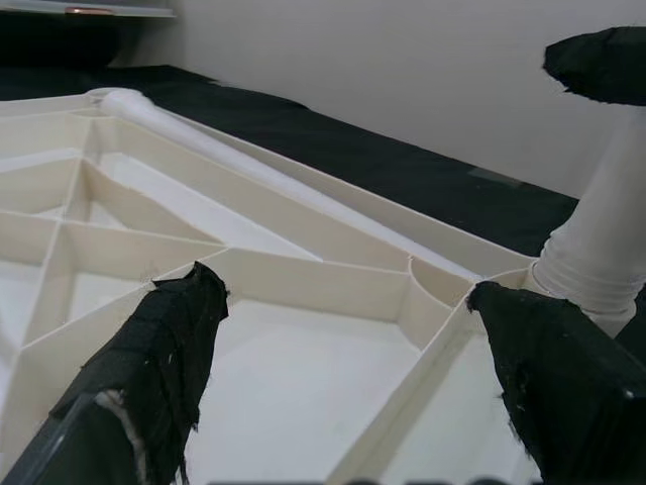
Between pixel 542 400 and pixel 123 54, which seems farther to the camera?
pixel 123 54

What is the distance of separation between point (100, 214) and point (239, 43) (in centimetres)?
59.5

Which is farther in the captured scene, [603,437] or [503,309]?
[503,309]

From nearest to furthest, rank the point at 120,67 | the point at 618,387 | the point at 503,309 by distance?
the point at 618,387, the point at 503,309, the point at 120,67

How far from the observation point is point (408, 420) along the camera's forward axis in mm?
155

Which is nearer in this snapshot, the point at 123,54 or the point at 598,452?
the point at 598,452

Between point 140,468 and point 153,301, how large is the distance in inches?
1.06

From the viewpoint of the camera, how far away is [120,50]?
0.81m

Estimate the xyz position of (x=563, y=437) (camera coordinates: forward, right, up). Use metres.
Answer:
(0.068, 0.038, -0.032)

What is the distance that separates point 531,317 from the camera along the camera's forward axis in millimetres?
80

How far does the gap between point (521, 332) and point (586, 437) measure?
0.02 metres

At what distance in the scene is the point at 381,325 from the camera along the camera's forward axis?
20.7cm

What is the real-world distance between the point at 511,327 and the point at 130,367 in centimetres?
7.2

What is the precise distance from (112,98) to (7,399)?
0.28m

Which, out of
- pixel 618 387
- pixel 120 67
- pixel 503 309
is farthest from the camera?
pixel 120 67

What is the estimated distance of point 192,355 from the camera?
0.08 m

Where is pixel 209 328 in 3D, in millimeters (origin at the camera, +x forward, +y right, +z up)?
(92, -27, -19)

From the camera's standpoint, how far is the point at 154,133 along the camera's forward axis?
0.30 m

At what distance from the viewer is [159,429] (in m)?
0.07

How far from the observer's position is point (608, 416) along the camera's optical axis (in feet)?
0.20

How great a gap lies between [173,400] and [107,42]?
0.92m

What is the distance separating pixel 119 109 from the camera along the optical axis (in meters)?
0.33

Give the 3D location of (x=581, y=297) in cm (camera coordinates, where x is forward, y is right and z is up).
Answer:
(20.3, 12.3, -2.7)
